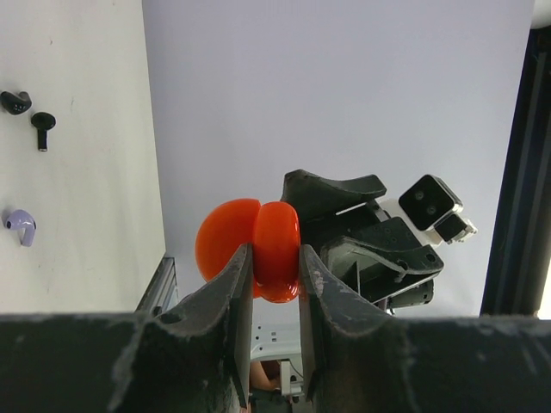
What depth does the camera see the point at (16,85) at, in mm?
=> 256 mm.
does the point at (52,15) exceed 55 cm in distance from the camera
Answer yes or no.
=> No.
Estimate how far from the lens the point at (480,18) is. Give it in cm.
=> 81.2 cm.
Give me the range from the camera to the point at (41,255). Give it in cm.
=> 28.1 cm.
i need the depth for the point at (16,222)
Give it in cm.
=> 23.8 cm.
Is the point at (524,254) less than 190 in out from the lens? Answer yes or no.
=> Yes.
